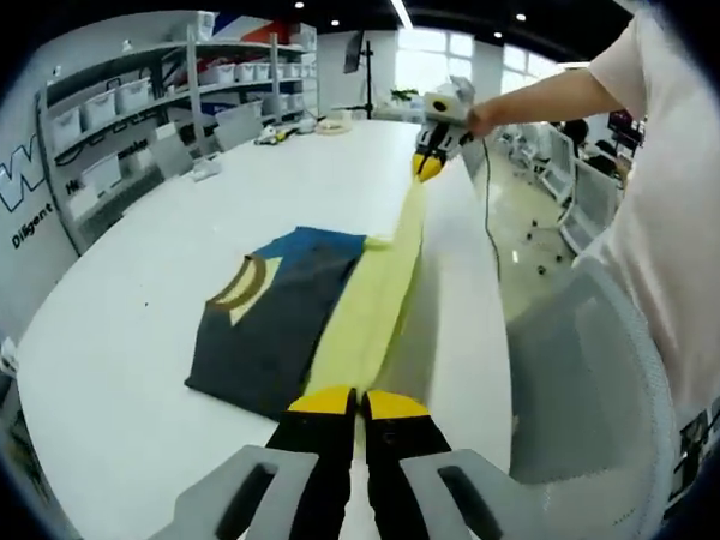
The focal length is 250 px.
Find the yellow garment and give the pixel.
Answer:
(381, 294)

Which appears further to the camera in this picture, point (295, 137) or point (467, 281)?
point (295, 137)

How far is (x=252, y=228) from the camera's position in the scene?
51.3 centimetres

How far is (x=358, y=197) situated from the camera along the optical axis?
0.620m

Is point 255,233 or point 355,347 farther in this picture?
point 255,233

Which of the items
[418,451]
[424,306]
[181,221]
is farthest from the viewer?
[181,221]

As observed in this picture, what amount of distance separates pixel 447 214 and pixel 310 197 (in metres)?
0.340

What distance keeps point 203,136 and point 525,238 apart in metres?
3.323

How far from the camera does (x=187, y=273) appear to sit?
0.405 m

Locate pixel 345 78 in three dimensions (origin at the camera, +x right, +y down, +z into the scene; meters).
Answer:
(-0.323, -4.059, 4.280)

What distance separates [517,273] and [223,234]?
200.0 centimetres

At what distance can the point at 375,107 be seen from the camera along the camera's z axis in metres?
2.710

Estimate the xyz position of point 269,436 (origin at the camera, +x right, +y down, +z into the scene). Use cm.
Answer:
(-9.6, 17.4, 21.4)

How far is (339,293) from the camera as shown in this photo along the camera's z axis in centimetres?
37.0

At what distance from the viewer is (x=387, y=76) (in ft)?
14.436

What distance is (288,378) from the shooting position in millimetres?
265

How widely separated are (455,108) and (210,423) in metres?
0.548

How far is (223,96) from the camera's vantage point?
2.554 metres
